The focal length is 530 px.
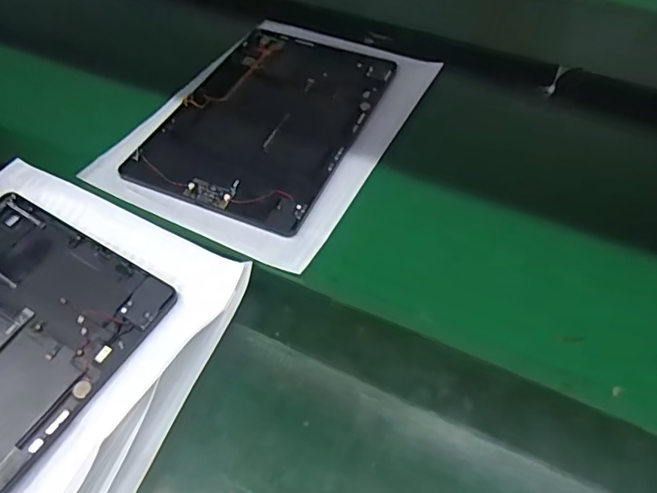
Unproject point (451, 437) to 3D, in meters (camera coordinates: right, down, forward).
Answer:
(0.067, 0.104, 0.290)

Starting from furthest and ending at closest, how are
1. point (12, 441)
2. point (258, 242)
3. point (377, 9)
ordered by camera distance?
point (377, 9) > point (258, 242) > point (12, 441)

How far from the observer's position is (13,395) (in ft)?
0.91

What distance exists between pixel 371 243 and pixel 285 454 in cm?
15.4

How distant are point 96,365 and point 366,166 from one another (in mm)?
243

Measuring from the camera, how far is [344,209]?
1.284 ft

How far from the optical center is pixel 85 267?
325mm

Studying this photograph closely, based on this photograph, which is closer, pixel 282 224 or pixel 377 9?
pixel 282 224

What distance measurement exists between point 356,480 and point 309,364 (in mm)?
69

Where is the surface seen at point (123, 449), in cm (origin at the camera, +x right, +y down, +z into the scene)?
(-10.6, 10.5, 26.7)

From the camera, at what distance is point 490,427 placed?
0.29 metres

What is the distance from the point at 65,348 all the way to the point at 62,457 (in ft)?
0.20

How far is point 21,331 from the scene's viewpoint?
299 millimetres

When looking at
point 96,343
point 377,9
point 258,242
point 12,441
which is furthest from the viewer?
point 377,9

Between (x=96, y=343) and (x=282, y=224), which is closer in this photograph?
(x=96, y=343)

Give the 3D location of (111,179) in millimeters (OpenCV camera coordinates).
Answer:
(-168, -52, 397)

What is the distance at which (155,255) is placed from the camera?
334 millimetres

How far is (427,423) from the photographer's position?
295 mm

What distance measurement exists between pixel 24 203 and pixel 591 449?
37.8cm

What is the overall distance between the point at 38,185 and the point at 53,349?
0.13 m

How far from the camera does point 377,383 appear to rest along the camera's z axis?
0.31 meters

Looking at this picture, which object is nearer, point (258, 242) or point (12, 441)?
point (12, 441)

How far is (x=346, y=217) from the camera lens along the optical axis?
38.6cm
